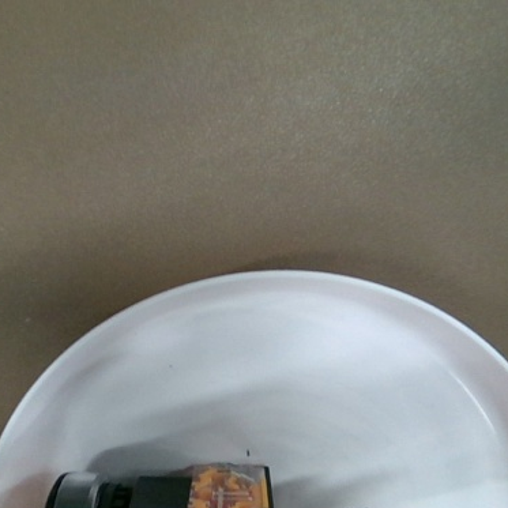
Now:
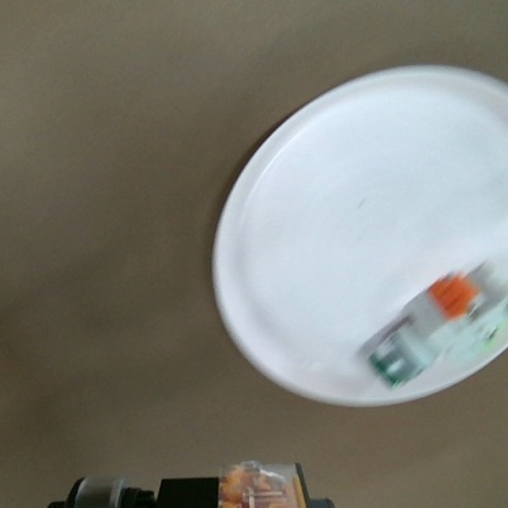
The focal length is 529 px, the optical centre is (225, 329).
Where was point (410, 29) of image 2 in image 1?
[348, 229]
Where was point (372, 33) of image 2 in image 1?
[292, 220]
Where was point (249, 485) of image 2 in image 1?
moved
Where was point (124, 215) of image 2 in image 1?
out of view
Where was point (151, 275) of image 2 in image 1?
out of view
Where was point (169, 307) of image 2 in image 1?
out of view
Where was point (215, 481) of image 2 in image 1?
on the gripper
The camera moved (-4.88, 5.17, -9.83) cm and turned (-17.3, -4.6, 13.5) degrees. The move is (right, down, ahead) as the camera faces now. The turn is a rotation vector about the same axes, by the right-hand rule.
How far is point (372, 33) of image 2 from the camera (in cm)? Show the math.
Match in image 1: (292, 220)
Lens distortion: small
Corrected for the turn = (292, 220) rotated by (17.3, 4.6, -13.5) degrees = (295, 15)
Parallax in x = 295 − 372 = -77 px
Pixels from centre = 295 − 225 = 70 px
Depth = (focal length × move right − pixels from centre × move ahead) / parallax = (529 × (-4.88) − 70 × (-9.83)) / (-77) = (-2581.52 − (-688.1)) / (-77) = -1893.42 / (-77) = 24.6 cm
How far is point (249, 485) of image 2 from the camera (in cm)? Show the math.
Match in image 1: it moved, so can't triangulate
Depth by eye ≈ 14.6 cm
